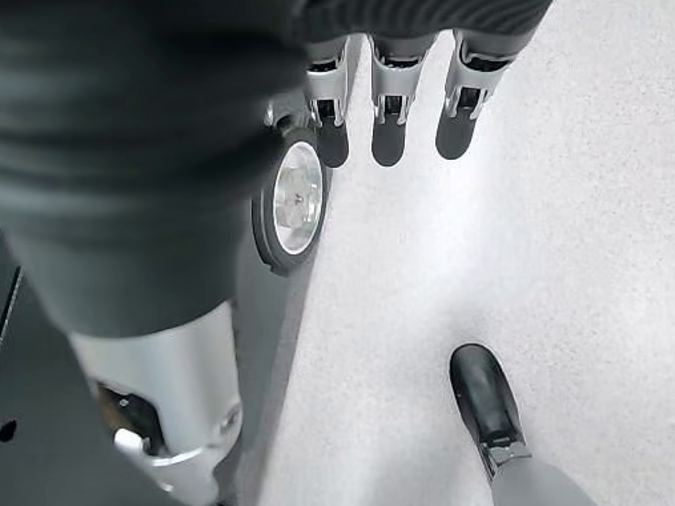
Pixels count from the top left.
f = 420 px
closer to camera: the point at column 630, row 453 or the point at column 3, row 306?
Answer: point at column 3, row 306
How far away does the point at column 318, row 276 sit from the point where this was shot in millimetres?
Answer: 626
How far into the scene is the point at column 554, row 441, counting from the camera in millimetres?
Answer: 515
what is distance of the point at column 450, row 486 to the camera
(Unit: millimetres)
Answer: 536
